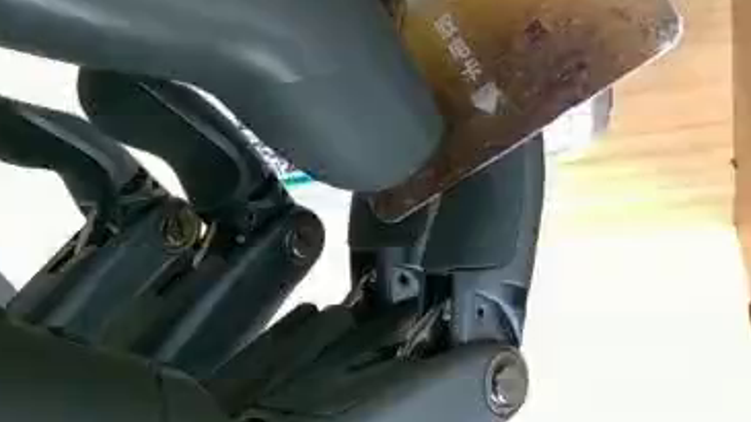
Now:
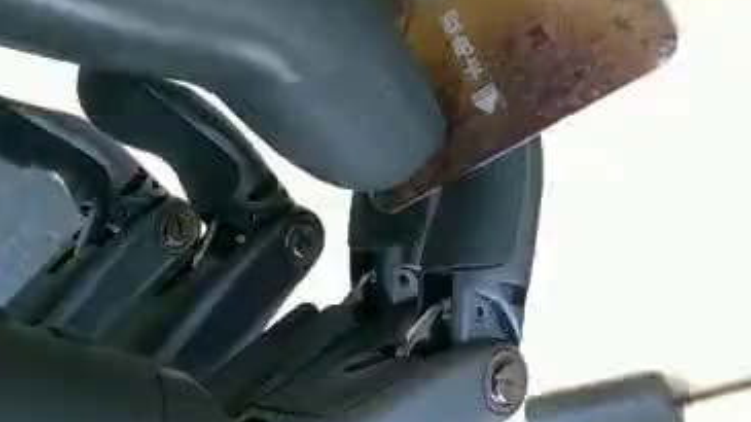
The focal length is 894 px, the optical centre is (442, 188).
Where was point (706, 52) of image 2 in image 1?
[665, 247]
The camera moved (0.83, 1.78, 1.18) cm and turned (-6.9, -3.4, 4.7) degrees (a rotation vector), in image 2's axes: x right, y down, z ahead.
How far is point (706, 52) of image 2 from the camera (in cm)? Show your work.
Match in image 1: (665, 247)
Lens distortion: small
With the camera's turn undone = (665, 247) rotated by (6.9, 3.4, -4.7) degrees = (722, 118)
Parallax in y = 118 − 52 = 66 px
Pixels from centre = 118 − 188 = -70 px
Depth = (focal length × move down − pixels from centre × move ahead) / parallax = (894 × 1.78 − (-70) × 1.18) / 66 = (1591.32 − (-82.6)) / 66 = 1673.92 / 66 = 25.4 cm
